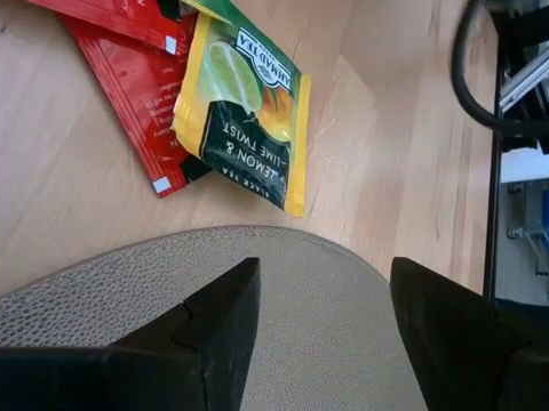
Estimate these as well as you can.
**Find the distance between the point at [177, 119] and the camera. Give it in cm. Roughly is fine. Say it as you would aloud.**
twelve centimetres

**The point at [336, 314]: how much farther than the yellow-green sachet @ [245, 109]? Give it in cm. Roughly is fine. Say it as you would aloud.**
five centimetres

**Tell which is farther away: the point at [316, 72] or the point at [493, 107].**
the point at [493, 107]

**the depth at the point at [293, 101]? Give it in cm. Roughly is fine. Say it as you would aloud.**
sixteen centimetres

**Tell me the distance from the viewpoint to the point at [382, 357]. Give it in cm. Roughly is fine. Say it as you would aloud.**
twenty-two centimetres

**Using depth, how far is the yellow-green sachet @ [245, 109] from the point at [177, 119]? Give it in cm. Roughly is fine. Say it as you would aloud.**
three centimetres

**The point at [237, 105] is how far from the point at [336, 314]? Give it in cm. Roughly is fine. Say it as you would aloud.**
twelve centimetres

